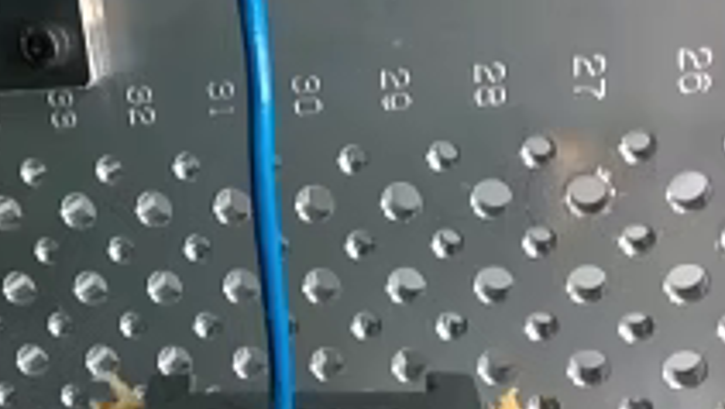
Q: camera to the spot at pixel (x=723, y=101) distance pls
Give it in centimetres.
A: That's 21.6 centimetres.
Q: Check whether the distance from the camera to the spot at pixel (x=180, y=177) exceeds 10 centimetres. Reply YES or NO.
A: YES.
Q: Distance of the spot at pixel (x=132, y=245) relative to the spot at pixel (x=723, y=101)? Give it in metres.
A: 0.136 metres or so.
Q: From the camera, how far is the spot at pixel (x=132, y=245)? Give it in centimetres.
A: The camera is 25.0 centimetres from the spot at pixel (x=132, y=245).
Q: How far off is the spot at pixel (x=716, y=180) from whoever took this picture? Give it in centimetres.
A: That's 22.0 centimetres.
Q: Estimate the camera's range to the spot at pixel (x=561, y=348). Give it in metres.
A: Its depth is about 0.235 metres.
